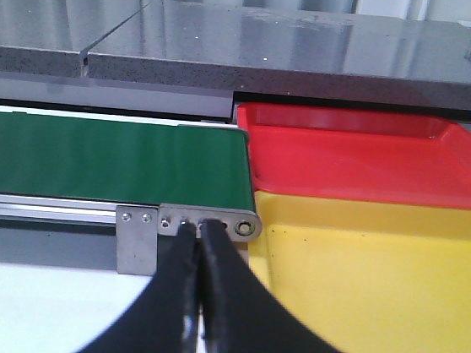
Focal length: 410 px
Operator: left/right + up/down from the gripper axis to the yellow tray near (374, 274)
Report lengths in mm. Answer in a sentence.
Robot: Correction is 147 millimeters to the right and 165 millimeters down.
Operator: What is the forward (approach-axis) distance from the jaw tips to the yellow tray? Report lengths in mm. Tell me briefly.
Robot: 201 millimeters or so.
